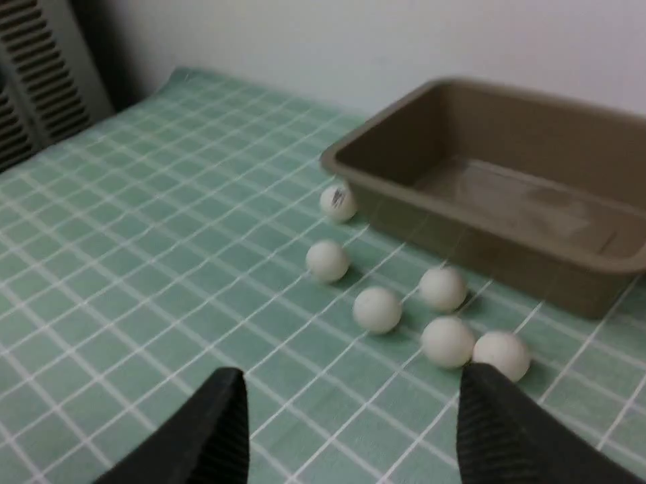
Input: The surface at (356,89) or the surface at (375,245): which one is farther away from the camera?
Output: It would be the surface at (356,89).
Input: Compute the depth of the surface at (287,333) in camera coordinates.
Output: Roughly 20.7 in from the viewpoint.
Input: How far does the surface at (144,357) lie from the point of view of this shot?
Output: Maybe 20.7 in.
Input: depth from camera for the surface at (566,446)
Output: It's 3.3 in away.
